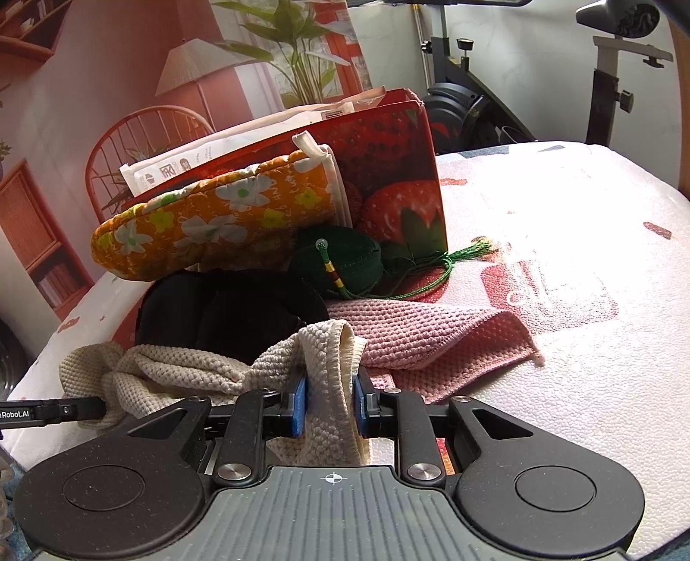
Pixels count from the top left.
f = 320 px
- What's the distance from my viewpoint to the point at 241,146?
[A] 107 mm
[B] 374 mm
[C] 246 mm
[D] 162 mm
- C
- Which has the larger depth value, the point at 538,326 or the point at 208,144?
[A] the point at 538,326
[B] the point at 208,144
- B
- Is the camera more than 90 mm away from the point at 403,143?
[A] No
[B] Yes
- B
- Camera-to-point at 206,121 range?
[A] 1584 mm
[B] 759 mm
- B
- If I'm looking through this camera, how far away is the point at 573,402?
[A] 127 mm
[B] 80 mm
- A
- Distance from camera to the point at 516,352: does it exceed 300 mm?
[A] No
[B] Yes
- A
